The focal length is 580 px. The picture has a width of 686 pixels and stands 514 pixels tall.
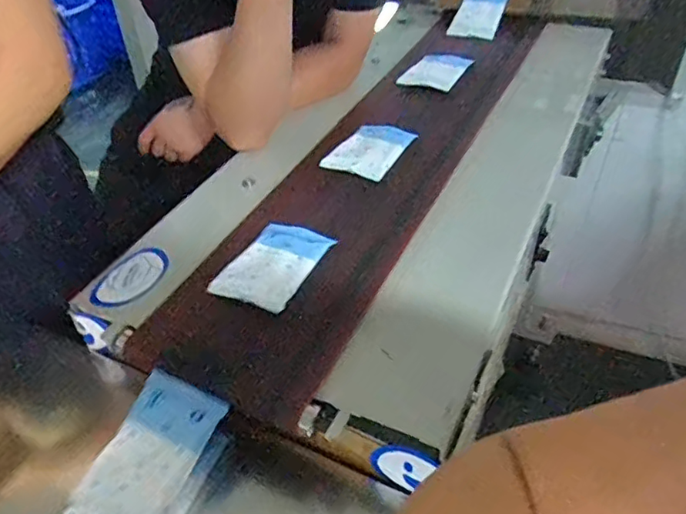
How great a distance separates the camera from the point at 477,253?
1252 mm

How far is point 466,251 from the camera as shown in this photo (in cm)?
125.9

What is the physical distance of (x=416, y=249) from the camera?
1.294 m

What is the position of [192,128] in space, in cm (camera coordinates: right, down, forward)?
(-22.6, -19.0, 85.6)

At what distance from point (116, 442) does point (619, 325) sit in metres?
1.484

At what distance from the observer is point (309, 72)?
37.21 inches

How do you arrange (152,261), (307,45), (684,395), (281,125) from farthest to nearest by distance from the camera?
(307,45), (281,125), (152,261), (684,395)

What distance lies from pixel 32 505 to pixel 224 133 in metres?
0.615

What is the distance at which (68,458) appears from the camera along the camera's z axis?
0.823m

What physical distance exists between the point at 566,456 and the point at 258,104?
1.871ft

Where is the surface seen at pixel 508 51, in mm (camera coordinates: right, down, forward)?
(335, -417, 1225)

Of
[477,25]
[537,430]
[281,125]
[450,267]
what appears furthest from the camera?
[450,267]

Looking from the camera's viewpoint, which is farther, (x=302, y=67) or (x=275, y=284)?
(x=302, y=67)

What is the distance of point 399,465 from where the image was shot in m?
0.504

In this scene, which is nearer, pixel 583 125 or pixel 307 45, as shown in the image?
pixel 307 45

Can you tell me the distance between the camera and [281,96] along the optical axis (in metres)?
0.744

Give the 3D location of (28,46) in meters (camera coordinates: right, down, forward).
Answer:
(-0.281, -0.188, 0.509)

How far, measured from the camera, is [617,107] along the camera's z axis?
122.5 cm

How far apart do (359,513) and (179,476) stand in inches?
7.64

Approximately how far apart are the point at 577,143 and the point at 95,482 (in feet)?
3.385

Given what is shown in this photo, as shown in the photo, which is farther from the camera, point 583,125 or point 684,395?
point 583,125

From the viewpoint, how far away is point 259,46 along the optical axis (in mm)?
699

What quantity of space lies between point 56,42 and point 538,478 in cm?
53.4
